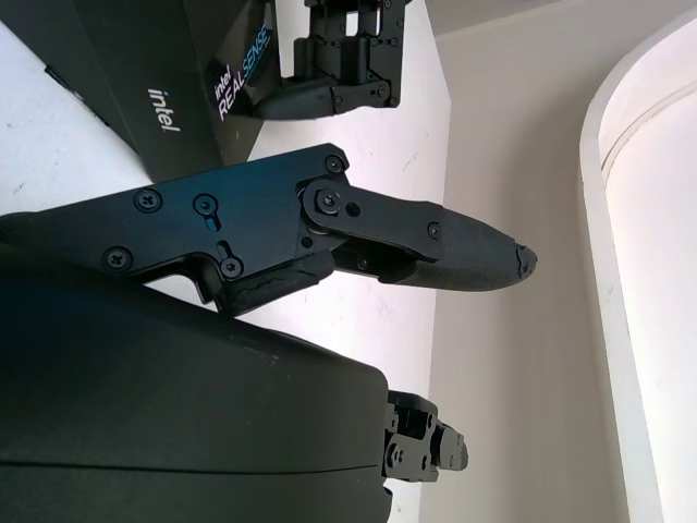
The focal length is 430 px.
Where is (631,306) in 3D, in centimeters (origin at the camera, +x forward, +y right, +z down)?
(66.2, 42.7, 6.9)

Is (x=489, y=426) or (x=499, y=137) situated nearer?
(x=489, y=426)

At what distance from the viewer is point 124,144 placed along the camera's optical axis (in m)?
0.19

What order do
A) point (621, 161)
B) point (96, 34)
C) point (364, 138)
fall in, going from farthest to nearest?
1. point (621, 161)
2. point (364, 138)
3. point (96, 34)

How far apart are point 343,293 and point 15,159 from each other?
288mm

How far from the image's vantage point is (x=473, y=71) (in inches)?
39.43

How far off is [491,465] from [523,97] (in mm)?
732

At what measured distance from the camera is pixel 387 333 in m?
0.52

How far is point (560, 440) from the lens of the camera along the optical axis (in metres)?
0.60

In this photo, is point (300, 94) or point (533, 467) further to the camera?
point (533, 467)

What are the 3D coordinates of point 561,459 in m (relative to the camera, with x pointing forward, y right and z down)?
(0.590, 0.284, 0.274)

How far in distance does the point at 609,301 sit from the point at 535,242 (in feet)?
0.70

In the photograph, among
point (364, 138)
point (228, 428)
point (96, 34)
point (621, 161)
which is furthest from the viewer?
point (621, 161)

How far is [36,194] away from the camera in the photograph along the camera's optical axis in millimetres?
155

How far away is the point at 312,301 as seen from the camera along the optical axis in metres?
0.35

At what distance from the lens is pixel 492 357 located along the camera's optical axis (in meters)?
0.69

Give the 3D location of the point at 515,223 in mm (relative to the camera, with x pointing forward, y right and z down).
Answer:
(788, 292, -71)

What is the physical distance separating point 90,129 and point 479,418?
0.64 meters

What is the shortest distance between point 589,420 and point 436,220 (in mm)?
634

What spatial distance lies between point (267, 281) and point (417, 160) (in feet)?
2.07

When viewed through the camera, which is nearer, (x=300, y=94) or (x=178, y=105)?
(x=178, y=105)

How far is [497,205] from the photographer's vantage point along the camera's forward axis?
2.690 feet

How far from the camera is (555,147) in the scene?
0.83 metres
